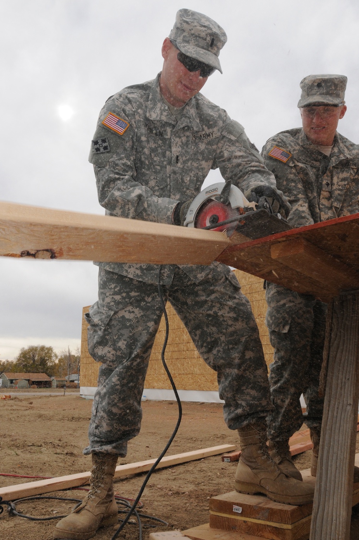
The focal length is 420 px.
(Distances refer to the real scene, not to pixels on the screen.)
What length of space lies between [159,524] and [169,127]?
2.20m

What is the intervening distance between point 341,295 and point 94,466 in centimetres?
150

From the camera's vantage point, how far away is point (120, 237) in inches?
49.6

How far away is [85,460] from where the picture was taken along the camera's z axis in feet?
13.5

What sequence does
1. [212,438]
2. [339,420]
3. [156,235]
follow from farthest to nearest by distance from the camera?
[212,438] → [339,420] → [156,235]

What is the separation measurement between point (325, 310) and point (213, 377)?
8637 millimetres

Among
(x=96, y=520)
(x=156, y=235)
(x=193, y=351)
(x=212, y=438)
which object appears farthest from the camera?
(x=193, y=351)

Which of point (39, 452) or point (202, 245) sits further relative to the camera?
point (39, 452)

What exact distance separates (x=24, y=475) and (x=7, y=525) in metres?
1.18

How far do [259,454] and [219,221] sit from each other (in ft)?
3.88

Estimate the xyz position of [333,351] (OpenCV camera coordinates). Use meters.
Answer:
(0.65, 0.34, 1.73)

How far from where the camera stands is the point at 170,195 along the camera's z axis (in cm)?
235

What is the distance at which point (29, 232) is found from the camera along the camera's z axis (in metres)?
1.10

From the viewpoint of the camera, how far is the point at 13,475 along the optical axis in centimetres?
336

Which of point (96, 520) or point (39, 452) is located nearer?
point (96, 520)

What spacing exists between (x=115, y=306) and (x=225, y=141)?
118 centimetres

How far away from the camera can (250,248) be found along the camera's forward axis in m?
1.49

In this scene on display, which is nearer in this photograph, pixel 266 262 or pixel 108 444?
pixel 266 262

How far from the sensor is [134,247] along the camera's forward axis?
1.36 metres

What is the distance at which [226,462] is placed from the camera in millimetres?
3731

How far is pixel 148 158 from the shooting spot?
235 cm

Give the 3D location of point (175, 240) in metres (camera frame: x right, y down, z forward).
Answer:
(-0.01, -0.09, 1.35)

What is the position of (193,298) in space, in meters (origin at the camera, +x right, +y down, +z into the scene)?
(0.07, 0.15, 2.20)
